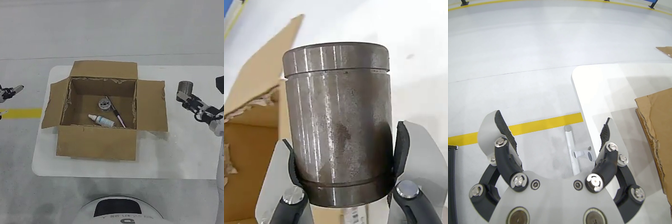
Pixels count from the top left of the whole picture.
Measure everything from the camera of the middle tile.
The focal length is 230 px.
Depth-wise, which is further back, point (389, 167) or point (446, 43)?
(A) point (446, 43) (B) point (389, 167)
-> (A)
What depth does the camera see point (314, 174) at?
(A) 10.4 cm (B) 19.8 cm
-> (A)
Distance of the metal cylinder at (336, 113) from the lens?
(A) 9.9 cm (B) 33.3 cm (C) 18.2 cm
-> (A)
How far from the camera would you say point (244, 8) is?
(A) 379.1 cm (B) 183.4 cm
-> (A)
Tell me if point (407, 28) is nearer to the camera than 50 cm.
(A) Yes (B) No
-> (A)
